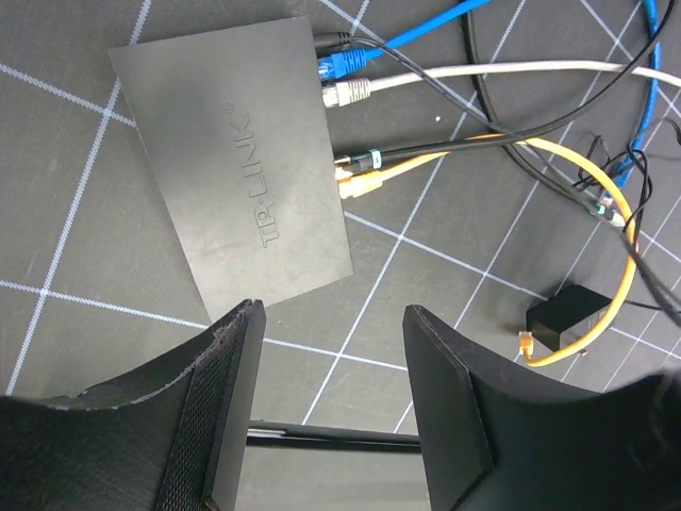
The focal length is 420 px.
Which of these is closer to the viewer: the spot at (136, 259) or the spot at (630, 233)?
spot at (136, 259)
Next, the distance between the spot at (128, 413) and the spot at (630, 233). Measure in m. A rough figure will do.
0.49
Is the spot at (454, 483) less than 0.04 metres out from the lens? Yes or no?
No.
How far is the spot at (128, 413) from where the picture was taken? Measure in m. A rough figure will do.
0.05
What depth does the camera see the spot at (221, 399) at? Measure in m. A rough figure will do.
0.10
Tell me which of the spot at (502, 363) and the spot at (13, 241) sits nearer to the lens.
spot at (502, 363)
